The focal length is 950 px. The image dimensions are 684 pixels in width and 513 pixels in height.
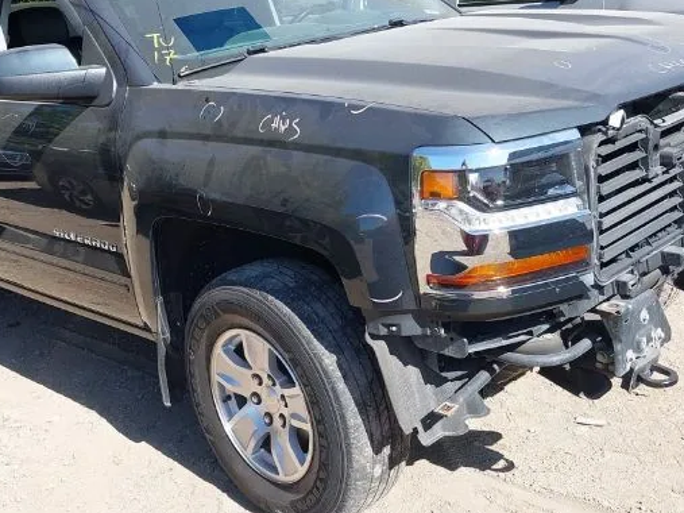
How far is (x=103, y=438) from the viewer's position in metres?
3.99

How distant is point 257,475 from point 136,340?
1861 millimetres

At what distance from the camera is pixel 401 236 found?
257 centimetres

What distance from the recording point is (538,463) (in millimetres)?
3535

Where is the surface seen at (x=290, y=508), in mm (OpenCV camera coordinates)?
(-170, 826, 3163)

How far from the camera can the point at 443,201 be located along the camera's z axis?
252cm

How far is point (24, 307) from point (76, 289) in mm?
1966

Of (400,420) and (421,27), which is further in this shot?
(421,27)

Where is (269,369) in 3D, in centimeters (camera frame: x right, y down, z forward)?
(-23, 36, 307)

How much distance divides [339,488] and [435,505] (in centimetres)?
50

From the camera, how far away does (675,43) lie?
3.23m

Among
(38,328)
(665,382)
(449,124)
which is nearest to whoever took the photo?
(449,124)

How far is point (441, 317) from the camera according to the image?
262 cm

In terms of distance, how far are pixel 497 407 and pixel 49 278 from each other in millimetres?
1940

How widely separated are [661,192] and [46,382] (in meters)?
2.99

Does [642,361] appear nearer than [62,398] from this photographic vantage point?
Yes

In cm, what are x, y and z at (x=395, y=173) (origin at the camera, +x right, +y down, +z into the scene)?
(14, -22, 255)

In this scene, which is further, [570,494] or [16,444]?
[16,444]

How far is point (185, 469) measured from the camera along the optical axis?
369cm

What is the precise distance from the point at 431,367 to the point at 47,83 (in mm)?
1616

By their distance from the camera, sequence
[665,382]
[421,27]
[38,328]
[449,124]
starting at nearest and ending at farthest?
[449,124] → [665,382] → [421,27] → [38,328]

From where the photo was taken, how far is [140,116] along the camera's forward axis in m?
3.21

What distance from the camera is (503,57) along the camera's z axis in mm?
3032
